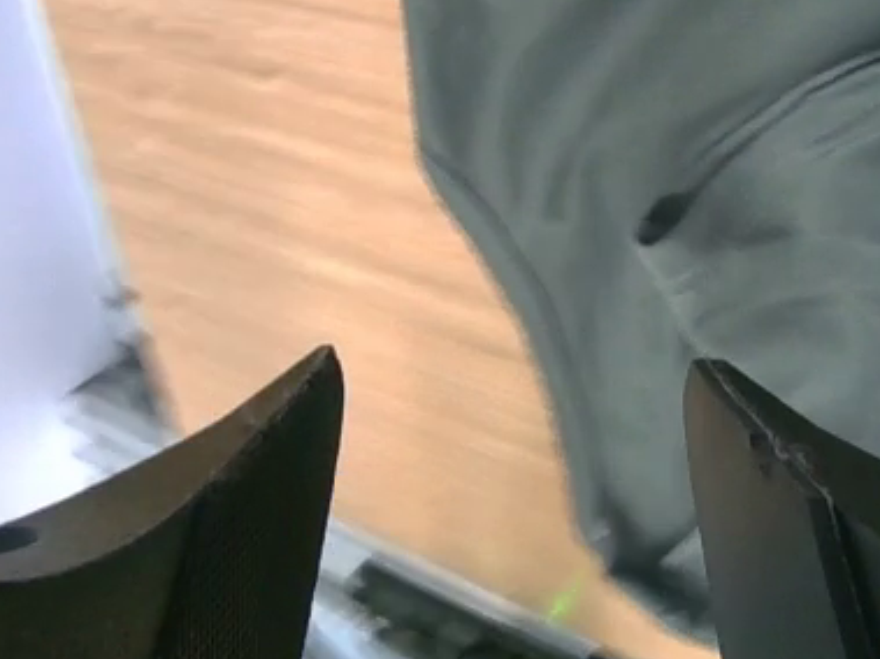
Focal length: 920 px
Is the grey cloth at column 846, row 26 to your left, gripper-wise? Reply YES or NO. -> NO
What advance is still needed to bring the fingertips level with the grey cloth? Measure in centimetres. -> 9.7 centimetres
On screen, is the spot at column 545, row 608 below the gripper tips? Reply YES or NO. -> YES
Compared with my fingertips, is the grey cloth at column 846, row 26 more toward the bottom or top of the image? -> top
